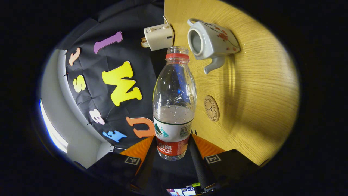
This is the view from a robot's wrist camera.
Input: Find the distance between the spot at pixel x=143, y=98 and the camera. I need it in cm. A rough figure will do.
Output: Somewhere near 65 cm.
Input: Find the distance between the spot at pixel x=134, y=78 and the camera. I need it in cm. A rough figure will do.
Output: Somewhere near 59 cm.
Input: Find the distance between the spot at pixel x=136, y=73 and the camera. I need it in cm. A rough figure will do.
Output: Somewhere near 58 cm.
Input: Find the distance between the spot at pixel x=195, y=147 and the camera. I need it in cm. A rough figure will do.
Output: Somewhere near 10 cm.
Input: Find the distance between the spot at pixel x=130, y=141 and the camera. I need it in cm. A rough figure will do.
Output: Somewhere near 83 cm.
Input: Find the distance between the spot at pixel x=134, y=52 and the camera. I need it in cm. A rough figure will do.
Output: Somewhere near 52 cm.
